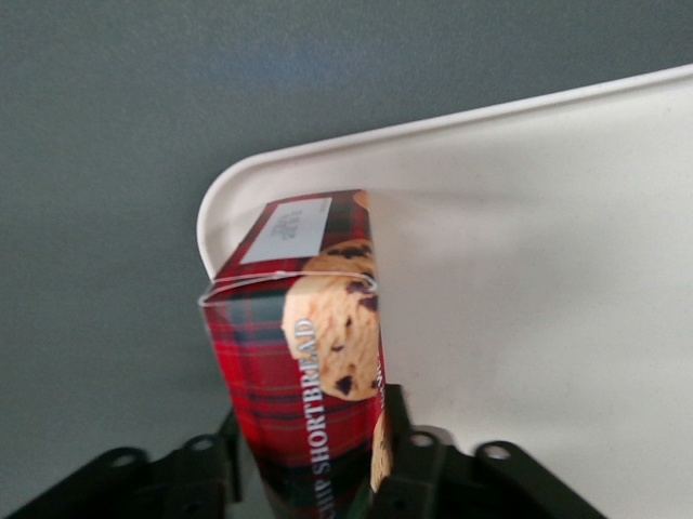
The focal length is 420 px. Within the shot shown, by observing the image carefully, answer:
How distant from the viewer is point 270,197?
6.64 inches

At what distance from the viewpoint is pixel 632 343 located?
0.194m

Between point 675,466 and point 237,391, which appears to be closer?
point 237,391

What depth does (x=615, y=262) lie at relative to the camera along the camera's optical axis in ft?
0.584

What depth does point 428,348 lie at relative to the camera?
19.7cm

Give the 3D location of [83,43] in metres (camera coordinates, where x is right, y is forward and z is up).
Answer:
(-0.094, 0.148, 0.079)

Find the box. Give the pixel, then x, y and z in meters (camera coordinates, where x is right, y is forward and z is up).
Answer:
(309,345), at (-0.009, 0.097, -0.018)

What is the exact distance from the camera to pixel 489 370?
0.201m

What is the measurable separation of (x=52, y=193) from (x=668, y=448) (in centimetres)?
31.9

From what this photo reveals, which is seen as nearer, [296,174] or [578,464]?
[296,174]

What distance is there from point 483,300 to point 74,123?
0.181m

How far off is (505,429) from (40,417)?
0.241 meters

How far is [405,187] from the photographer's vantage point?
0.548ft

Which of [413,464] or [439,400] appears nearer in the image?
[413,464]

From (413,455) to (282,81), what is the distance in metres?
0.131

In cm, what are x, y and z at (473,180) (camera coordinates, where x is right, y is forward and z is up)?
(4.9, 16.5, 3.4)

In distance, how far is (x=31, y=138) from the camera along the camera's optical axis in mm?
161

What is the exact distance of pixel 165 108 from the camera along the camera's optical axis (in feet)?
0.514
